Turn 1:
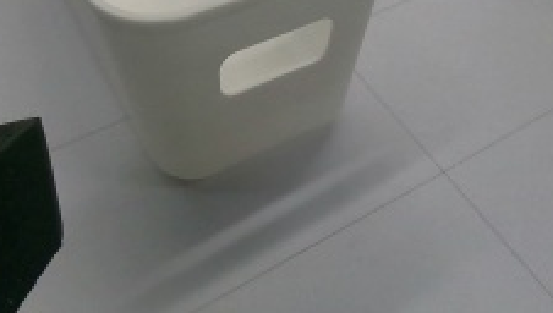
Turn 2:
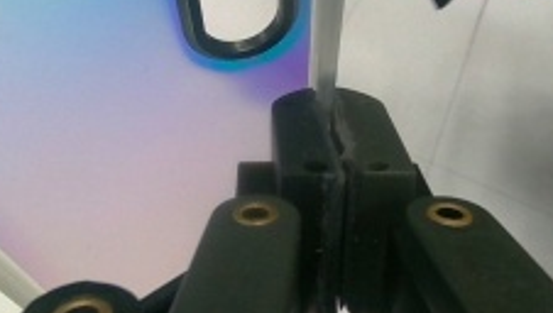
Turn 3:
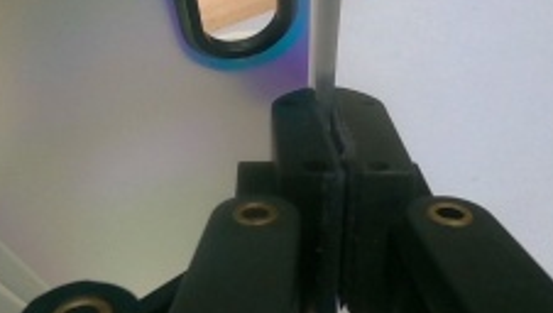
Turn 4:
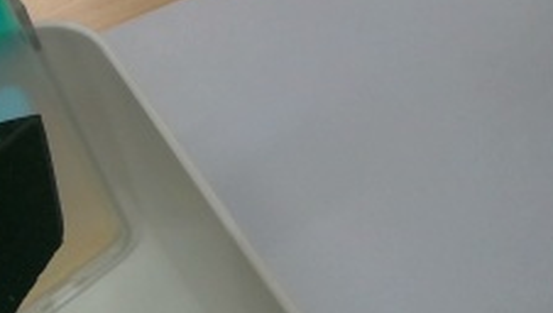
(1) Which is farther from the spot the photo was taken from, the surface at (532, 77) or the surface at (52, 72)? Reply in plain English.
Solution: The surface at (532, 77) is the farther one.
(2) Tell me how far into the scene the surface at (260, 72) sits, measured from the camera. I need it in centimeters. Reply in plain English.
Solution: 30.6 cm or so.
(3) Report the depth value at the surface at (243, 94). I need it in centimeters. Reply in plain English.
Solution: Approximately 29.6 cm.
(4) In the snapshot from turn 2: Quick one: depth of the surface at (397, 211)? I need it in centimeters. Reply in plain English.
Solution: About 8.8 cm.
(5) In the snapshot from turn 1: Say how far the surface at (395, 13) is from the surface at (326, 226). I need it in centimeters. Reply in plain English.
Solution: Estimated: 12.9 cm.
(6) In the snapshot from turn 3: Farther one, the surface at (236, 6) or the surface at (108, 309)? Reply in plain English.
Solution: The surface at (236, 6), by depth.
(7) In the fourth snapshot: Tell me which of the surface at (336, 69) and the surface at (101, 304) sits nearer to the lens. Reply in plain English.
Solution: The surface at (101, 304) is in front.
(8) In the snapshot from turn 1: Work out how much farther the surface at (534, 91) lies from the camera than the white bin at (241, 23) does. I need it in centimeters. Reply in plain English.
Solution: 10.1 cm farther.
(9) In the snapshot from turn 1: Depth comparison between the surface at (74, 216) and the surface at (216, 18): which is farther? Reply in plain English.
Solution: The surface at (74, 216).
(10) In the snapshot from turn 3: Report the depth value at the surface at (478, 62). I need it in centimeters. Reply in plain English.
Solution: I'd say 25.0 cm.
